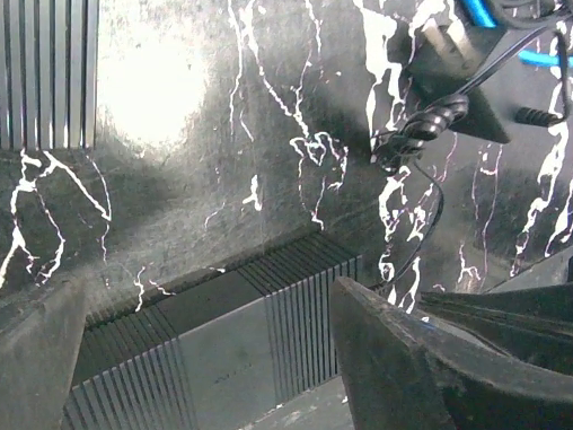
Operator: Is the distance from the camera to pixel (570, 99) greater than the distance to pixel (459, 95)? Answer yes or no.
Robot: yes
Operator: Tell me the distance from the viewpoint to pixel (359, 404). (in mm) Roughly is fine. Number only.
Robot: 125
Operator: which one is more distant pixel (495, 7) or pixel (168, 331)
Robot: pixel (495, 7)
Operator: Which one's further back, pixel (194, 94) or pixel (86, 79)?
Robot: pixel (194, 94)
Operator: How far is pixel (359, 404) from pixel (495, 7) (mm)? Roughly is fine. Number only.
Robot: 201
Operator: Kindly provide the distance between pixel (194, 94) and pixel (459, 95). (in mm) Roughly is fine. Number only.
Robot: 116
